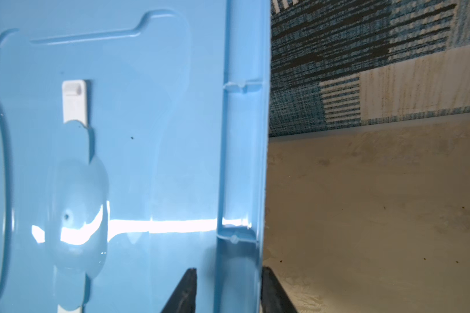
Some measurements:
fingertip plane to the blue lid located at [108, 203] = 4.9 cm
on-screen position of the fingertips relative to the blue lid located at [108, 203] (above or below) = below
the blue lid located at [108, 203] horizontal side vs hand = left
